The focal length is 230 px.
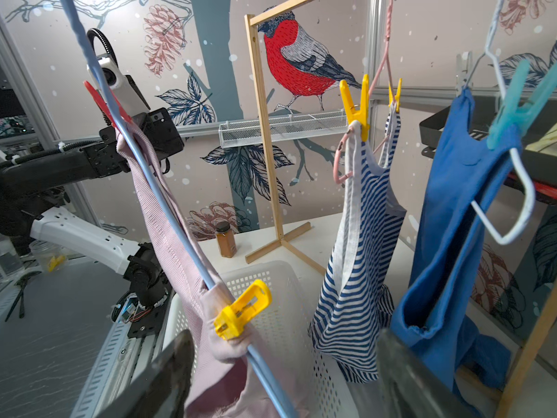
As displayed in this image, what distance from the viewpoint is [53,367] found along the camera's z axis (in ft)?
1.680

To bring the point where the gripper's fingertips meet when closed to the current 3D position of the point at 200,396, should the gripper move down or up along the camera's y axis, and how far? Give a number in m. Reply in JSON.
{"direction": "down", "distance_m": 0.091}

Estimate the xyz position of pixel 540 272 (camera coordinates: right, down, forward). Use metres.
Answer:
(0.517, 0.116, 0.451)

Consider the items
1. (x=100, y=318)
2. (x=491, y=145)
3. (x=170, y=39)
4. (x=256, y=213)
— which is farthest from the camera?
(x=256, y=213)

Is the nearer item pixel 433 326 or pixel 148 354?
pixel 433 326

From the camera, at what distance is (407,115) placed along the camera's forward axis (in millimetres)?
710

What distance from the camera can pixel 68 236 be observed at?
51.1cm

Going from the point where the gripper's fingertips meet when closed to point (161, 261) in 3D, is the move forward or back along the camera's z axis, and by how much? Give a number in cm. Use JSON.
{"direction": "forward", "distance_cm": 16.2}

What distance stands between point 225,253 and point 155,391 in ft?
2.362

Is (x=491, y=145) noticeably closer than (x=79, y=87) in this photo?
Yes

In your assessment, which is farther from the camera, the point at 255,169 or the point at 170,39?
the point at 255,169

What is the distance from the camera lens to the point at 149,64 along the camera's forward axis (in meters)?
0.692

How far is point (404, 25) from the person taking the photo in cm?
65.5

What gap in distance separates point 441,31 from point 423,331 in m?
0.655

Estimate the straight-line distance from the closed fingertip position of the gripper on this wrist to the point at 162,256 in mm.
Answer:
206

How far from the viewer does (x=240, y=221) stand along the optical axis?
0.952 m

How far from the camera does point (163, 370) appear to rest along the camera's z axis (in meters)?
0.076

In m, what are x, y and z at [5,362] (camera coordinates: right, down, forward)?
(-0.603, 0.316, 0.534)

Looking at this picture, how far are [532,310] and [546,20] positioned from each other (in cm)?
50.1

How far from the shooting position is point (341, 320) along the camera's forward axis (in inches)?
11.61

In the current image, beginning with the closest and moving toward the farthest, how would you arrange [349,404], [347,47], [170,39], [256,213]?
[349,404], [170,39], [347,47], [256,213]

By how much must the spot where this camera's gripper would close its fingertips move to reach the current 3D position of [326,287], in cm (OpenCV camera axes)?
(6.3, 4.9, 22.1)

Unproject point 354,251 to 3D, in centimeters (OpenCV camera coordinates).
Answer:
(8.6, 4.4, 26.3)

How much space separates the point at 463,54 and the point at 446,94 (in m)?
0.101

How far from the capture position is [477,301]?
568mm

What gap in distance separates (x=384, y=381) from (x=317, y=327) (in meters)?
0.266

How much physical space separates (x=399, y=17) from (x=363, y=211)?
2.309 ft
